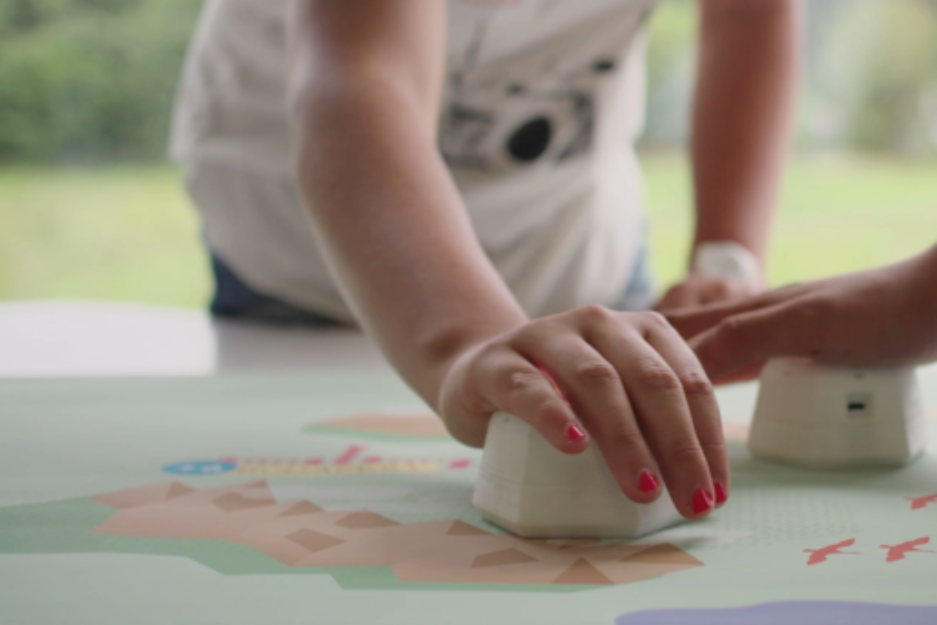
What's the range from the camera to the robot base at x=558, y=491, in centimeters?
57.8 cm.
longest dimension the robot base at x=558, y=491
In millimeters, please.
75 mm.
